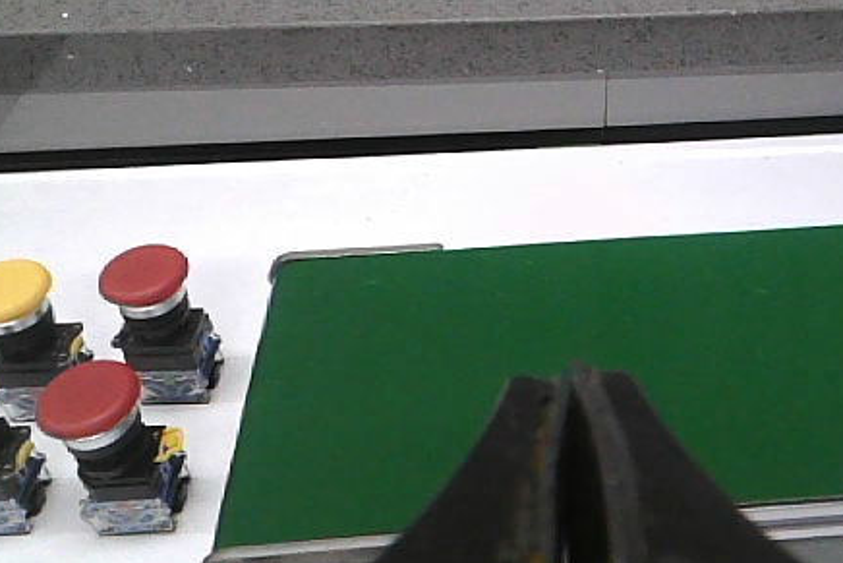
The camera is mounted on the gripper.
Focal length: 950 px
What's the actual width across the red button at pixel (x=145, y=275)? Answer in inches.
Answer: About 1.4 in.
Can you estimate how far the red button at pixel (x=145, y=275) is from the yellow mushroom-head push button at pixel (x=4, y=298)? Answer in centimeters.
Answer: About 5.7 cm.
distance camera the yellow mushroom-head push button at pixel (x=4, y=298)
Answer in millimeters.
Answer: About 411 mm.
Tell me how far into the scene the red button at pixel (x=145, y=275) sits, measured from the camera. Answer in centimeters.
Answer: About 42.3 cm.
